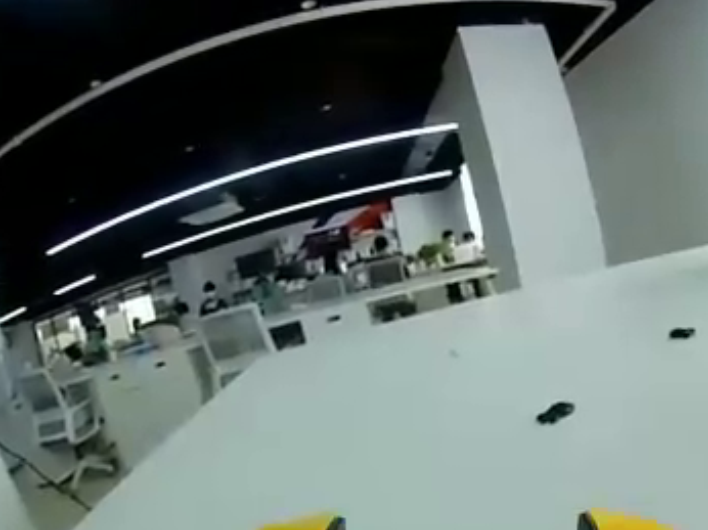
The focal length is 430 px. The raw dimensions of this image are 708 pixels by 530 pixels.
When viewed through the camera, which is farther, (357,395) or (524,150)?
(524,150)

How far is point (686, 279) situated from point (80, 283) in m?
7.043

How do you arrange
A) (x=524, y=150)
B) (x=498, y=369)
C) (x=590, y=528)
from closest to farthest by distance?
(x=590, y=528) → (x=498, y=369) → (x=524, y=150)

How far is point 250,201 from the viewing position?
5398 millimetres

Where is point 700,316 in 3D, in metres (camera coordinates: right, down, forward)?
(0.429, 0.054, 0.409)

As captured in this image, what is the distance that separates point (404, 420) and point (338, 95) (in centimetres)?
418.0

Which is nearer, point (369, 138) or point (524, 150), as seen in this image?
point (524, 150)

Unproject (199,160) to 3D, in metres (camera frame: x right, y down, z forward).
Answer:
(-1.798, -1.202, 4.637)

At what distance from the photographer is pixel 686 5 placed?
1994mm

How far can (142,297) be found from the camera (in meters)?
5.387

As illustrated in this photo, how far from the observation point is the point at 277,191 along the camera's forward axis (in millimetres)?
5387

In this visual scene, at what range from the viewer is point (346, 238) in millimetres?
5348

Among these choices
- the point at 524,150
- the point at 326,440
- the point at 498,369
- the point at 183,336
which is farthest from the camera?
the point at 524,150

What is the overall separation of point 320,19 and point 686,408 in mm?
3431

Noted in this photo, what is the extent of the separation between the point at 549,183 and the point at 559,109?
0.674 meters

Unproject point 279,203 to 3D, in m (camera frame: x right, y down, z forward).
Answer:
(-0.955, -0.775, 5.374)

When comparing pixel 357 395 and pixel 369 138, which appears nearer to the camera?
pixel 357 395

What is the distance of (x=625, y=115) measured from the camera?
3.060 m

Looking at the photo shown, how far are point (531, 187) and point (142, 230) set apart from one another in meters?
4.709

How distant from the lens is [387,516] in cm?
22.2

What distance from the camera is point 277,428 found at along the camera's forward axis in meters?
0.429

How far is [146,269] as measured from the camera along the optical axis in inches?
213.00

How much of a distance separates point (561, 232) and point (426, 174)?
2364mm
